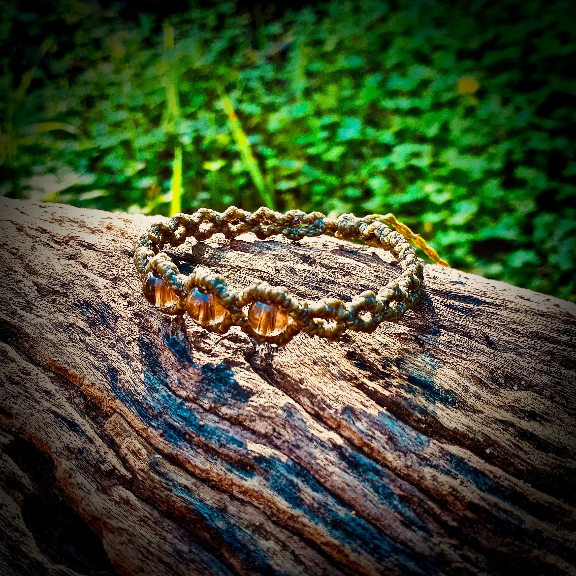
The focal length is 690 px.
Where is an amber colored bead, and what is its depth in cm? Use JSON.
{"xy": [267, 319], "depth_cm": 14.0}
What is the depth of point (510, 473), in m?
0.128
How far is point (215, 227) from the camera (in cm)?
18.7
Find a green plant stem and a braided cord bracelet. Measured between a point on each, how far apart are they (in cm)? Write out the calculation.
Green plant stem: at (247, 154), depth ≈ 28.0 cm
Braided cord bracelet: at (268, 298), depth ≈ 13.9 cm
Offset across the image ≈ 5.8 cm
Depth offset = 28.0 − 13.9 = 14.1 cm
Straight-line distance = √(offset across the image² + depth offset²) = √(5.8² + 14.1²) = 15.2 cm
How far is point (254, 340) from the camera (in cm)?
14.4
